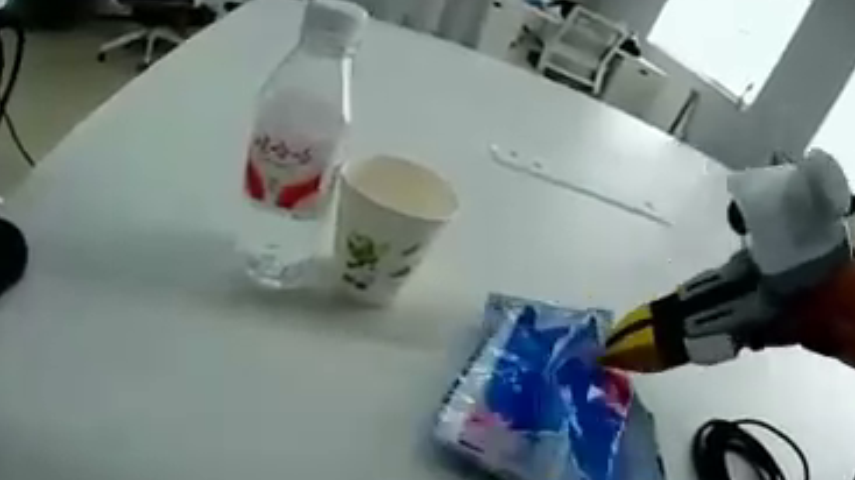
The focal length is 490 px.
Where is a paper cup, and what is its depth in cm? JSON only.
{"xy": [418, 194], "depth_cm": 30.9}
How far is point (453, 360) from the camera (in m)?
0.316
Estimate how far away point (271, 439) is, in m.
0.226
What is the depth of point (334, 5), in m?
0.203
